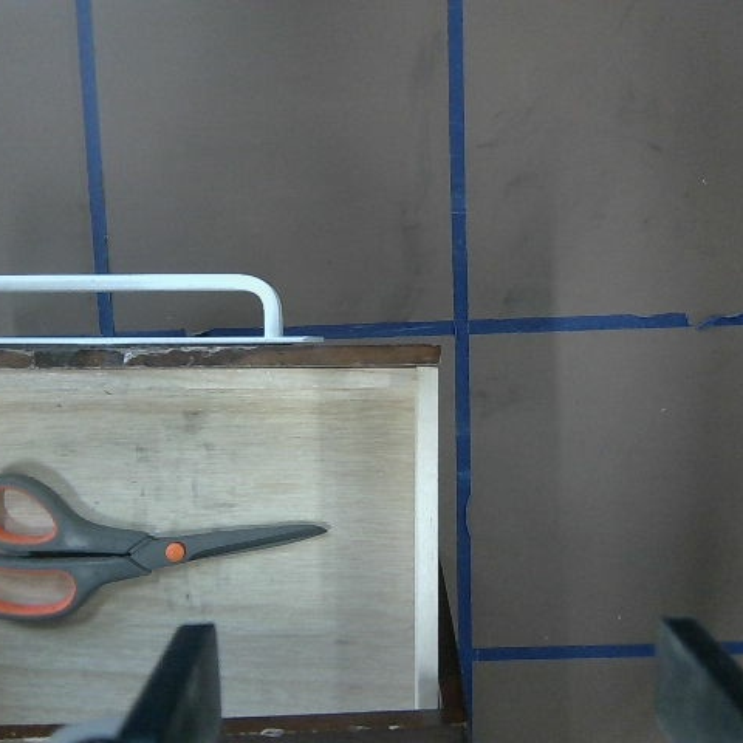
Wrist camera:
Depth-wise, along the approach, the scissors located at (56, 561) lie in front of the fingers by 21.7 cm.
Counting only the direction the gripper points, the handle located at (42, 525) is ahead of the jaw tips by 22.5 cm.
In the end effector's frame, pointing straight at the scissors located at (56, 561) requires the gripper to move down.
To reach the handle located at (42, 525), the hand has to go left.
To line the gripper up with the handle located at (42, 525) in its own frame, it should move 19.4 cm to the left and 4.6 cm down.
